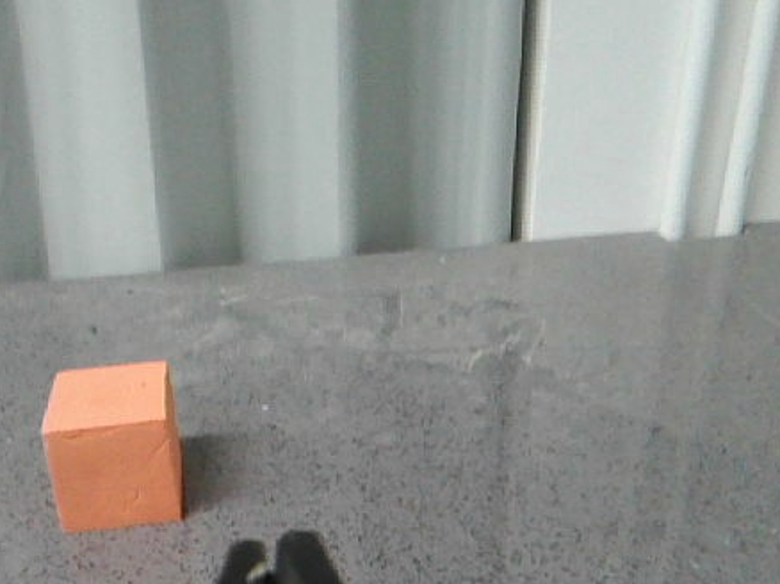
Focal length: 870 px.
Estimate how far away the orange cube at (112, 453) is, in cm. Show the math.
True size ~ 8.3 cm
Opposite edges: (103, 367), (121, 528)
Size in pixels = sqrt((121 - 103)**2 + (528 - 367)**2) = 162 px
Distance = focal length * true size / size in pixels = 870 * 8.3 / 162 = 44.6 cm
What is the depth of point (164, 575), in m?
0.408
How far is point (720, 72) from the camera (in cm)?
67.1
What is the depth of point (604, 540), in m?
0.412
